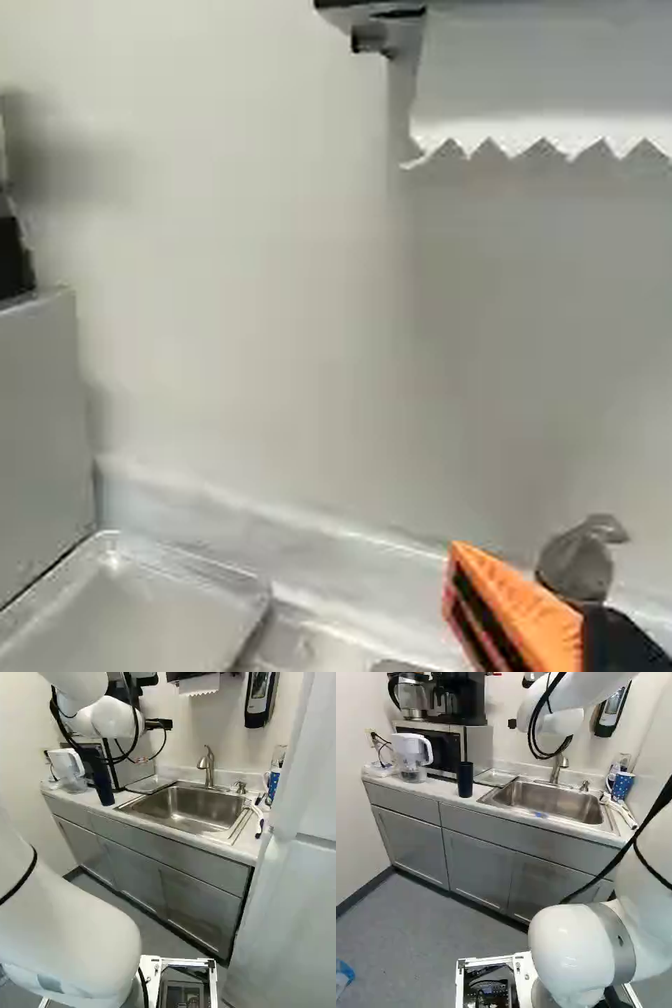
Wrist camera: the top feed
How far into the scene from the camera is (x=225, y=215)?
1.936ft

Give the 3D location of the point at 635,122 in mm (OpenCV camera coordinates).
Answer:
(127, -91, 316)

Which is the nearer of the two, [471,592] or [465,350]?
[471,592]

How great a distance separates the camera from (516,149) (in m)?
0.34

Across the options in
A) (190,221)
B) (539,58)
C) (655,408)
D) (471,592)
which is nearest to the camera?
(471,592)

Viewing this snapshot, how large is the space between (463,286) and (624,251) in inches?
4.45

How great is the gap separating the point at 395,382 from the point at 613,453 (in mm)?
184

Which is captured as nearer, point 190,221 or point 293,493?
point 190,221

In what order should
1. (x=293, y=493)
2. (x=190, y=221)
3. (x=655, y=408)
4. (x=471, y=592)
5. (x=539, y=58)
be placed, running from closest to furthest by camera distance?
(x=471, y=592) < (x=539, y=58) < (x=655, y=408) < (x=190, y=221) < (x=293, y=493)

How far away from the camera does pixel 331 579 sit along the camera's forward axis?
63.2 centimetres

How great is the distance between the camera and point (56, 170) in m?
0.62

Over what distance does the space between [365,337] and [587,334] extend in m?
0.18

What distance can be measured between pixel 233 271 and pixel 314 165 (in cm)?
12.4

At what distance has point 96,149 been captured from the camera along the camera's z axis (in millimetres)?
606

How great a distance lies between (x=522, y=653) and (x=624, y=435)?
45.1 centimetres

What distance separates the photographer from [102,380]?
0.69 m

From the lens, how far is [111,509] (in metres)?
0.69

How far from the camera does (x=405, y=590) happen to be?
24.04 inches

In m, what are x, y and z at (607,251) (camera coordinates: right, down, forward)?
(0.196, -0.058, 0.518)

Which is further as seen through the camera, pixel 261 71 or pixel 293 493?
pixel 293 493

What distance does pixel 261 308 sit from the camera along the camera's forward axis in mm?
606

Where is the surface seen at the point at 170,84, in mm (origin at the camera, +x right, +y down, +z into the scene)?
(-153, -229, 570)

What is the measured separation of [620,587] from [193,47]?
0.61 m
